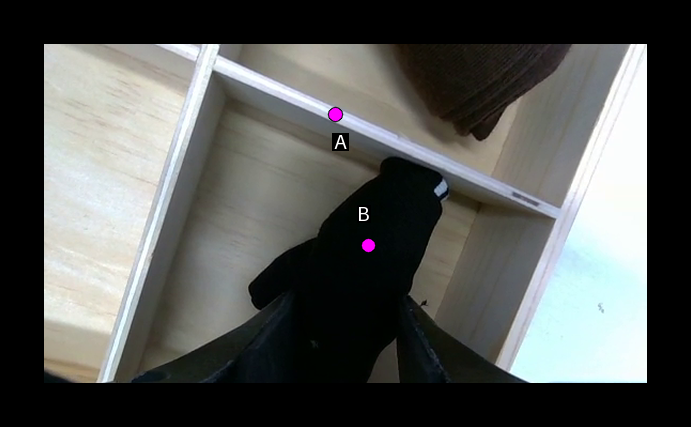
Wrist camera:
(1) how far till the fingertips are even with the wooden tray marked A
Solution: 2.2 cm
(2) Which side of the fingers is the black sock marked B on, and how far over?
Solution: right: 0.7 cm
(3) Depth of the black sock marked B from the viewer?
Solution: 13.1 cm
